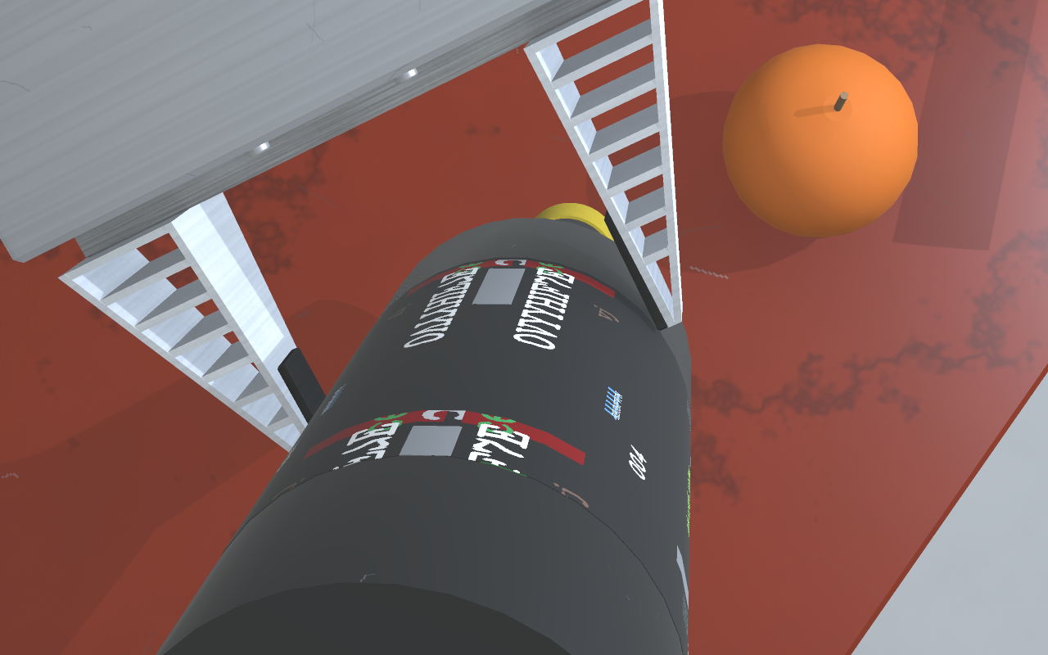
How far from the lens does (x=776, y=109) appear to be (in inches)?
19.63

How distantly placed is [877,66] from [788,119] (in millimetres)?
38

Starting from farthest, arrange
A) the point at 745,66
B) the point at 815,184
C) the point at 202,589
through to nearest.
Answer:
the point at 745,66, the point at 815,184, the point at 202,589

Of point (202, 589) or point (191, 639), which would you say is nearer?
point (191, 639)

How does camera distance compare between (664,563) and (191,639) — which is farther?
(664,563)

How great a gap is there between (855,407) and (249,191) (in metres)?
0.225

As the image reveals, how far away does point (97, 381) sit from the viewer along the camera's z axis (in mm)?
531

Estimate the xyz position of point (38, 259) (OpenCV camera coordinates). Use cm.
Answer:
(-17.0, -2.4, 54.2)

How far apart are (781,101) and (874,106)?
30 millimetres

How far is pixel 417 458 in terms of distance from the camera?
22.2 centimetres

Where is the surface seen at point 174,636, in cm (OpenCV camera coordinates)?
(-4.4, 3.9, 19.5)

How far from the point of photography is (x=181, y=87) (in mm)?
302

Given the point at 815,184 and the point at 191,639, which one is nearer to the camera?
the point at 191,639

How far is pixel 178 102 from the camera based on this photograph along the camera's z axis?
0.303m

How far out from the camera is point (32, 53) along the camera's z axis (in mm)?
303

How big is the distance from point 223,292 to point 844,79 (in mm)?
251

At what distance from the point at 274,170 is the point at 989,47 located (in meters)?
0.264

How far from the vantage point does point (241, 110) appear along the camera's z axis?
30.2 cm

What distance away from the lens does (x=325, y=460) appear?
23.1 centimetres

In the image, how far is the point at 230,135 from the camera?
0.304 m

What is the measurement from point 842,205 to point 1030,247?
0.291 ft

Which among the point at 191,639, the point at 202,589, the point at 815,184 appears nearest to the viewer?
the point at 191,639

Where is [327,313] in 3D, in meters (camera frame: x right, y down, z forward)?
(-0.068, -0.005, 0.538)
